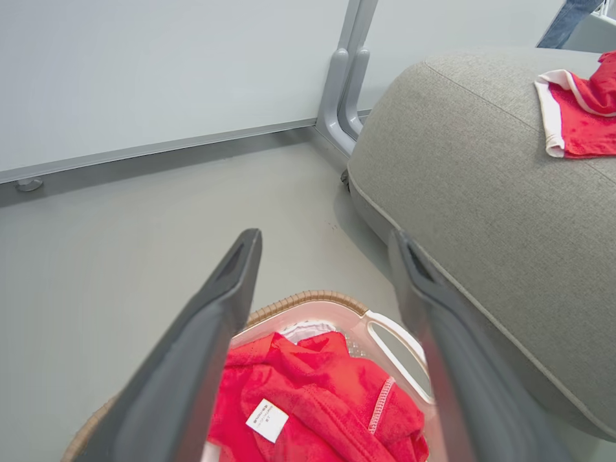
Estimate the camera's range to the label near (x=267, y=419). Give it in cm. 27.7 cm
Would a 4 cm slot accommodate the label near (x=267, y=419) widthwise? yes
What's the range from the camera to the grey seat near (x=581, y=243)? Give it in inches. 12.5 in
